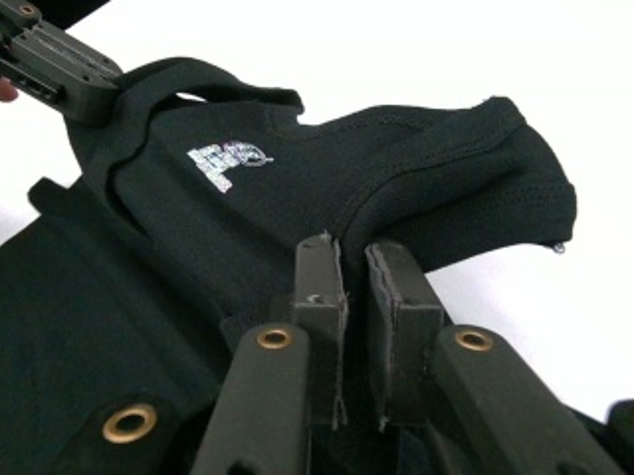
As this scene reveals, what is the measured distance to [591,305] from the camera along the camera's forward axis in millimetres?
197

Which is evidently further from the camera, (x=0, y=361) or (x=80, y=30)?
(x=80, y=30)

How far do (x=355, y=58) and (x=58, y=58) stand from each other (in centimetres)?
20.8

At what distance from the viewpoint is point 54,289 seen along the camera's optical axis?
261mm

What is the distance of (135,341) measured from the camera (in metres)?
0.231

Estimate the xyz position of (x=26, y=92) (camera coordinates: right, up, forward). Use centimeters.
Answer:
(-12.2, 6.1, 17.6)

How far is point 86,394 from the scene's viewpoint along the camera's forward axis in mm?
222

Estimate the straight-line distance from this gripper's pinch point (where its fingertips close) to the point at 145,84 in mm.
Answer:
128

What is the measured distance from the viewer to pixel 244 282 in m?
0.107

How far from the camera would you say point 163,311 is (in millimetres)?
234

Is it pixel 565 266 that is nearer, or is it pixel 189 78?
pixel 189 78

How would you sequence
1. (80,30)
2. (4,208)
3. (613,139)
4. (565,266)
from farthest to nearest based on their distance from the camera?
(80,30) → (4,208) → (613,139) → (565,266)

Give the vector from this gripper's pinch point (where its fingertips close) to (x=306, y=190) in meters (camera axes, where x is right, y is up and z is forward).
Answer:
(-0.009, 0.019, 0.003)

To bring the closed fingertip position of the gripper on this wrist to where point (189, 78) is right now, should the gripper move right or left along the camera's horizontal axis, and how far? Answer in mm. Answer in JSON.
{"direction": "left", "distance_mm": 61}

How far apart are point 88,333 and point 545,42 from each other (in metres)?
0.341

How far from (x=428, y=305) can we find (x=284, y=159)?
0.076 m

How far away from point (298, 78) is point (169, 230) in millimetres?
215

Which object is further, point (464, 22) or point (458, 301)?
point (464, 22)

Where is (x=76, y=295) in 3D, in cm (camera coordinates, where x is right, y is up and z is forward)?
(-14.6, -3.6, 25.6)

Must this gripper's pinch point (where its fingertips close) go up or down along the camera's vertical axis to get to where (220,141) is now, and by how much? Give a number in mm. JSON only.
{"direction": "up", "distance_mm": 42}

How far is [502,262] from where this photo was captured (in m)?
0.215

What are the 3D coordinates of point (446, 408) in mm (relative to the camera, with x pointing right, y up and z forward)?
(19, -25, 63)

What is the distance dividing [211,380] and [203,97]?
0.132 meters

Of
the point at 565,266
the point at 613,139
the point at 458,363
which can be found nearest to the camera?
the point at 458,363

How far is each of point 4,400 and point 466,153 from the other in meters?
0.267

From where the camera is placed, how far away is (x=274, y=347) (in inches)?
2.58

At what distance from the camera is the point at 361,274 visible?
9.4cm
